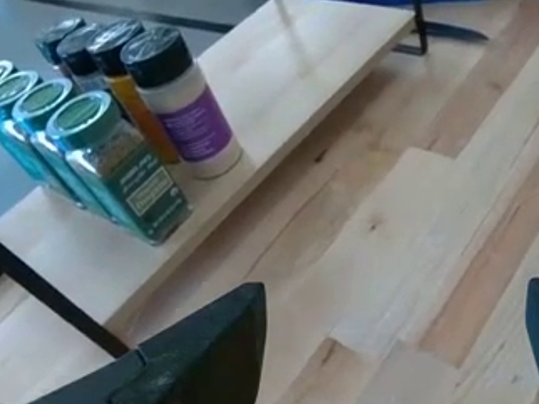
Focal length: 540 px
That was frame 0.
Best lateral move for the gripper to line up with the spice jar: left.
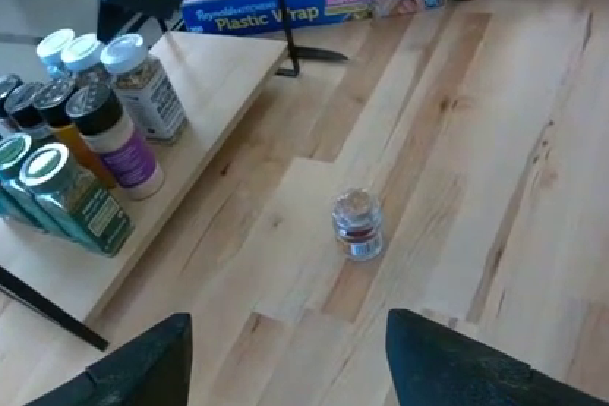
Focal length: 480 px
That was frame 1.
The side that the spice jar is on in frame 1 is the left.
